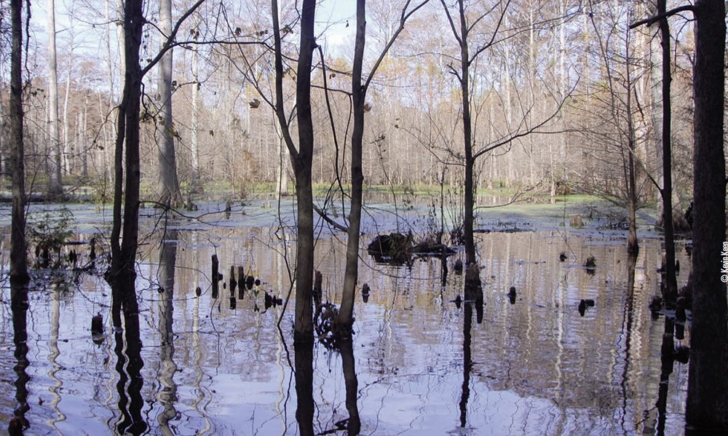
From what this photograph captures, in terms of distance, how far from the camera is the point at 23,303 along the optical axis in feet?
27.8

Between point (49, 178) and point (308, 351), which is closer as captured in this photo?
point (308, 351)

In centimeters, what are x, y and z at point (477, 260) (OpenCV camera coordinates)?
(222, 83, 1361)

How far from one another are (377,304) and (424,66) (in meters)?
32.1

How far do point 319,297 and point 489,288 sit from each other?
127 inches

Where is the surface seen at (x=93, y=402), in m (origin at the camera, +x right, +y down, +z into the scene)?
(-1.91, 1.31, 4.91)

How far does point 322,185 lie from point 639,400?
2993cm

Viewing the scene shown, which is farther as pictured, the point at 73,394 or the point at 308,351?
the point at 308,351

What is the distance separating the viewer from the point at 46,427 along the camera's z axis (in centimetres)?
440

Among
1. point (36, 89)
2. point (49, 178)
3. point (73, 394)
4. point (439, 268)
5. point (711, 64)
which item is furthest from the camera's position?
point (49, 178)

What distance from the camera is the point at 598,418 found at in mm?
4793

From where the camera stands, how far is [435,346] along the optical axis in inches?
269

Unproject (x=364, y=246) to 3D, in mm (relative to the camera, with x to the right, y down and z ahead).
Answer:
(8, 640, 15617)

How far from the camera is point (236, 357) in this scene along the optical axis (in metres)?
6.28

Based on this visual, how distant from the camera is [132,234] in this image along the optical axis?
368 inches

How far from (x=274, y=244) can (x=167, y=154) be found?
7.49 meters

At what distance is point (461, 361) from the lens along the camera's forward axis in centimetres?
628

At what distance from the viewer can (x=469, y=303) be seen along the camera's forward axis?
9.05m

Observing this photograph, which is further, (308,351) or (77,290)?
(77,290)

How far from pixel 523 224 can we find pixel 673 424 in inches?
646

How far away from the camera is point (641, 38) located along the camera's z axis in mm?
18375

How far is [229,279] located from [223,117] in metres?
35.8

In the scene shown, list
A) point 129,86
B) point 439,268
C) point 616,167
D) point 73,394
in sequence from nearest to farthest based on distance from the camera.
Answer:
point 73,394 < point 129,86 < point 439,268 < point 616,167
